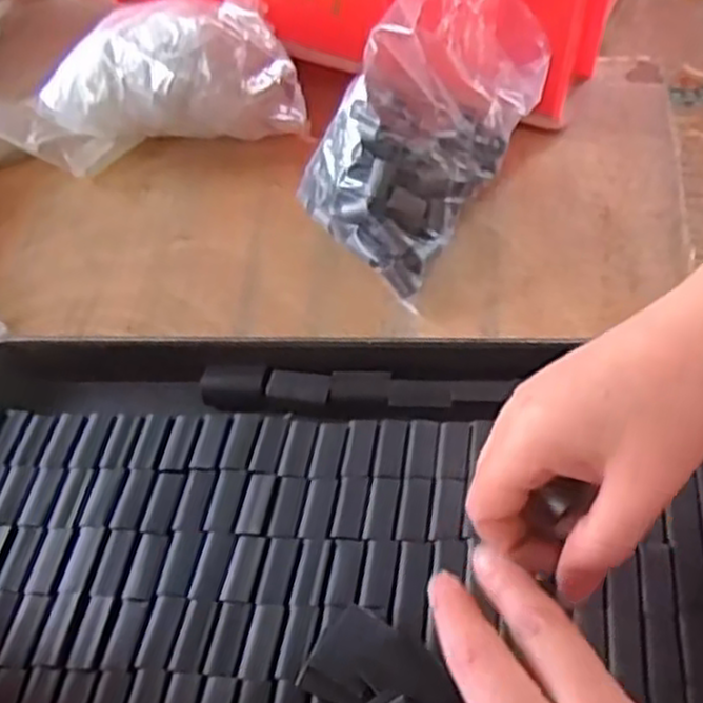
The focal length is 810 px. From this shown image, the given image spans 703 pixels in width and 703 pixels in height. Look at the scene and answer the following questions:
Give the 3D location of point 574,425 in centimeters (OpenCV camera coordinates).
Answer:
(7.6, 2.5, 26.4)

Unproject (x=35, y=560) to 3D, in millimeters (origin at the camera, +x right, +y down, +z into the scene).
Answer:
(-139, 96, 381)

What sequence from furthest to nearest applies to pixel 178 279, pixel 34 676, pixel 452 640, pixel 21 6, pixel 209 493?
pixel 21 6, pixel 178 279, pixel 209 493, pixel 34 676, pixel 452 640

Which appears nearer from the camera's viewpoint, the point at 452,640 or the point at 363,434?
the point at 452,640

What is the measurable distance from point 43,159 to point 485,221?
294 mm

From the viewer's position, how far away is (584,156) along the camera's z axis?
0.516 m

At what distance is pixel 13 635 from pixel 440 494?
0.632 ft

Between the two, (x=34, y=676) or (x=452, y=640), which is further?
(x=34, y=676)

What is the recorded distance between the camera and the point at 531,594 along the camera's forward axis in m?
0.254

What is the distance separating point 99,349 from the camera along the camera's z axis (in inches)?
17.72

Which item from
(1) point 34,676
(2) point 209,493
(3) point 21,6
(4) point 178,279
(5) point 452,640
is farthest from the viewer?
(3) point 21,6

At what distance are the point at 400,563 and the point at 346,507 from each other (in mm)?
38

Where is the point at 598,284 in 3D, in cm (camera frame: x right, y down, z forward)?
(14.0, -3.7, 44.6)

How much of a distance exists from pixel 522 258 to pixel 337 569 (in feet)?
0.715

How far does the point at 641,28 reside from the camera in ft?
2.019

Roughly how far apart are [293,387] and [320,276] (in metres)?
0.092

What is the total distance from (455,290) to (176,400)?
163 millimetres

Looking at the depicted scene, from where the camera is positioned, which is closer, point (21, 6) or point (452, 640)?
point (452, 640)

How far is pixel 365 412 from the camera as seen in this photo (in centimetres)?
41.2

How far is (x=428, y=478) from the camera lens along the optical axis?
374 mm

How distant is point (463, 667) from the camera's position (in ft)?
0.778

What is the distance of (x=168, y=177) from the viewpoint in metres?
0.562

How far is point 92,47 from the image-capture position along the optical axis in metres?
0.532
